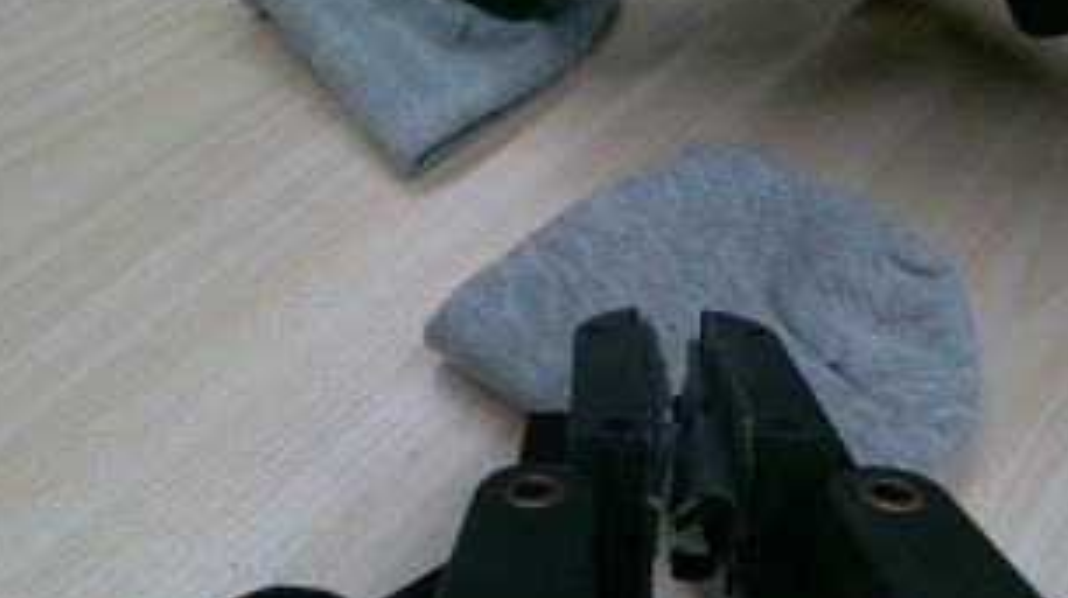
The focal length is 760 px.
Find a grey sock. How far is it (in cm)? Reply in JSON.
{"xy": [723, 232], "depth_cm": 14.8}
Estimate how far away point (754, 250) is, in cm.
14.8
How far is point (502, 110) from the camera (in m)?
0.18
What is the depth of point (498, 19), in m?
0.18
